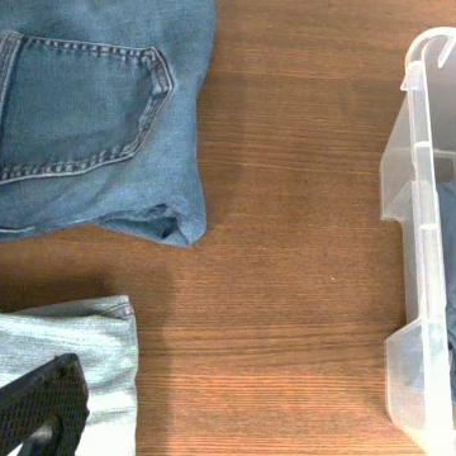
Q: Quick check: if the gripper pushes 600 millimeters straight ahead, do the fingertips stop short of the blue-grey garment located at (41, 89)? Write 1 for yes and 0 for no.
A: 0
Q: Move the blue-grey garment located at (41, 89), not the camera: which way, horizontally, gets it centred in the image?
A: Right
Q: Looking at the photo, should the gripper move up or down to decrease its distance from the blue-grey garment located at (41, 89)?
A: Up
